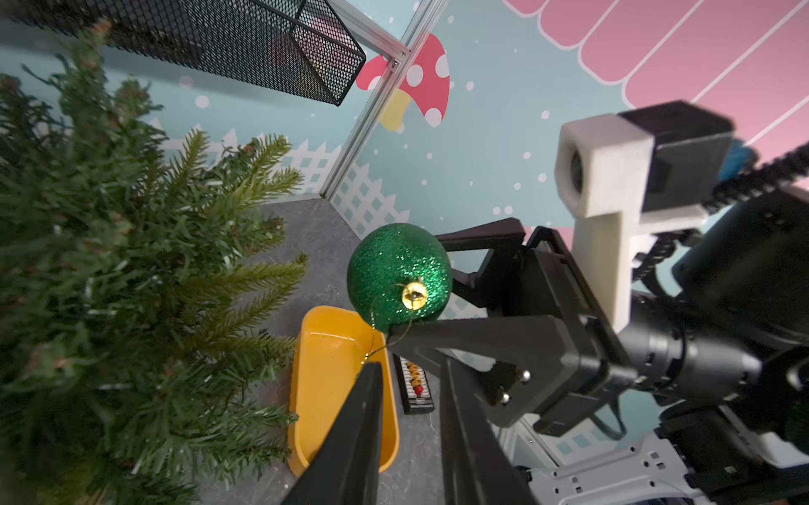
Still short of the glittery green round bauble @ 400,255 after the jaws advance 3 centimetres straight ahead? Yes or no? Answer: Yes
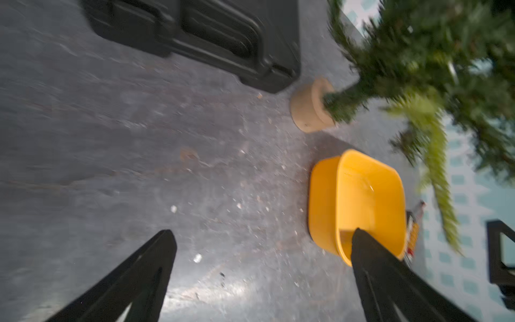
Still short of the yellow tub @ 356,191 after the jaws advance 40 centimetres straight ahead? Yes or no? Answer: No
